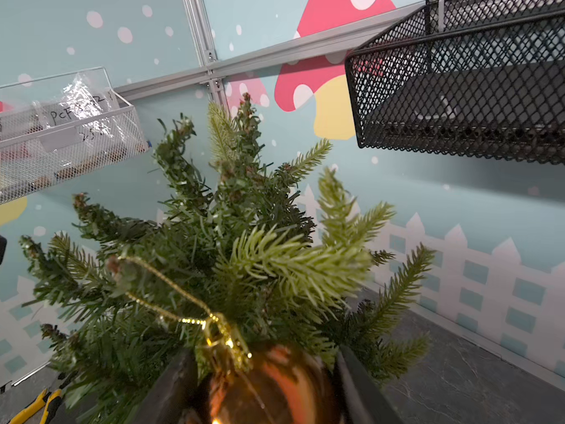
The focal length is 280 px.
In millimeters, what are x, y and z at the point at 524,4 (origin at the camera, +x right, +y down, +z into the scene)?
(214, -171, 259)

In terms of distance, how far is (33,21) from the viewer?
47.8 cm

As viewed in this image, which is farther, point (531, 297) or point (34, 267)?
point (531, 297)

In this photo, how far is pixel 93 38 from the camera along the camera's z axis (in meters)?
0.541

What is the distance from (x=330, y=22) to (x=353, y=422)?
49.9cm

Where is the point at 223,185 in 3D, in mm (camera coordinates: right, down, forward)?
(-22, -9, 102)

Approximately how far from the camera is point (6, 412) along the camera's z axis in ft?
1.550

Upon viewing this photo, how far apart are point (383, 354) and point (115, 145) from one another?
0.511m

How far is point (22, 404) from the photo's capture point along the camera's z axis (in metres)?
0.479

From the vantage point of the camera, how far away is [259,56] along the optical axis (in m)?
0.543

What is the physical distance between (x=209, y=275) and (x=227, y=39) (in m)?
0.656

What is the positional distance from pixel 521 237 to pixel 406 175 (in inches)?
6.33

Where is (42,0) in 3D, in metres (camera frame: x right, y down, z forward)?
(-0.435, -0.357, 0.479)

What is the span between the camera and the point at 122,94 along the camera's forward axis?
22.94 inches

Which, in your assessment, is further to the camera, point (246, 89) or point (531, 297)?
point (246, 89)

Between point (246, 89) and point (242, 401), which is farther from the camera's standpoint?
point (246, 89)

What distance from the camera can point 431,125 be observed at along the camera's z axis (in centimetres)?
22.4

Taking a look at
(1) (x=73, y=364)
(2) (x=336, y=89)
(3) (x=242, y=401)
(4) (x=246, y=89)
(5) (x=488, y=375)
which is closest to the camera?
(3) (x=242, y=401)

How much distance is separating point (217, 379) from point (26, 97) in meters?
0.635

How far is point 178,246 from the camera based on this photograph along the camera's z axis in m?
0.115

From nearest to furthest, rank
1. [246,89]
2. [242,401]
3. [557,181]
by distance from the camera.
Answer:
[242,401] → [557,181] → [246,89]

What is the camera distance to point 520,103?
18.0 cm

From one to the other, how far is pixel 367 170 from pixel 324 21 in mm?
239
